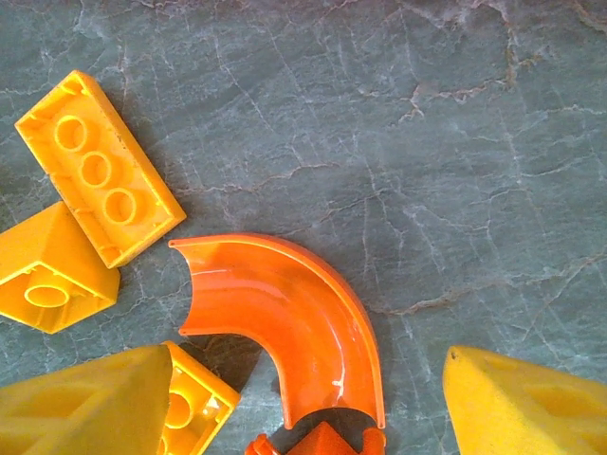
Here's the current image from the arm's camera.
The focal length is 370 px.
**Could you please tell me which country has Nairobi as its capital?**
Nairobi is the capital of Kenya.

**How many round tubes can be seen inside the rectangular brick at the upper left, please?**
There are three round tubes inside that brick.

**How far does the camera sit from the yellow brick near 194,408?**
~0.119 meters.

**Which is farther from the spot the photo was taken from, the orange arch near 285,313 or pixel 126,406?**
The orange arch near 285,313.

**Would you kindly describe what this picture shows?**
The picture shows yellow toy bricks, a curved orange piece and part of a red-orange object on a grey-green stone-like surface, with two yellow gripper fingers at the lower edges.

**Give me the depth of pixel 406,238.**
~0.126 meters.

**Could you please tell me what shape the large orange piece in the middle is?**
It is a curved channel, bent like a quarter of a ring.

